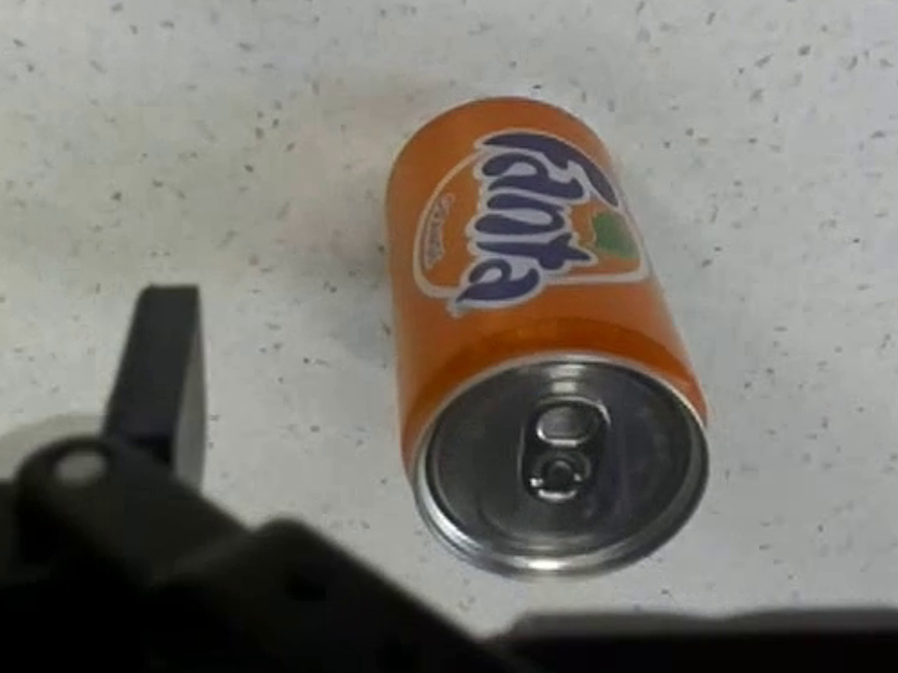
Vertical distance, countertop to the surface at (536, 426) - 10.1 cm
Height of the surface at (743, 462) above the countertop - 0.0 cm
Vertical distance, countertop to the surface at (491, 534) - 10.5 cm
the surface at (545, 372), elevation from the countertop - 10.1 cm
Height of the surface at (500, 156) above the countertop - 3.3 cm
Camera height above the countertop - 28.7 cm
